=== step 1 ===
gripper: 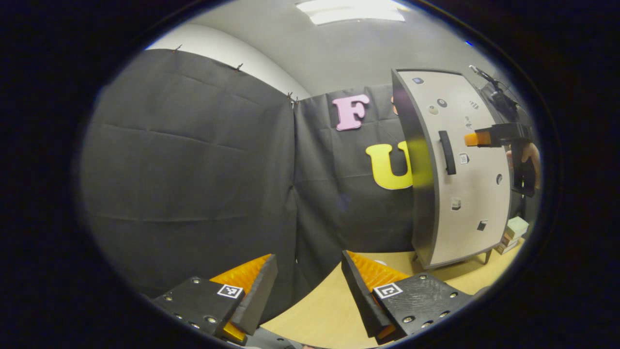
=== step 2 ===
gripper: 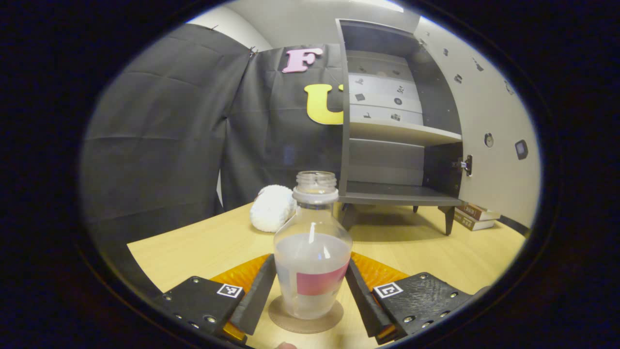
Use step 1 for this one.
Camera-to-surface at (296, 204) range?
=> 1135 millimeters
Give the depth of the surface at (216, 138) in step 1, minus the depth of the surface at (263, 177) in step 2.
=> -281 millimeters
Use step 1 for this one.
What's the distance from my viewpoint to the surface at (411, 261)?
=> 598 millimeters
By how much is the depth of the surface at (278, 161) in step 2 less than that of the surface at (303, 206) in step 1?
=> 184 millimeters
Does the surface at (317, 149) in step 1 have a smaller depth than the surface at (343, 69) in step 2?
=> Nope
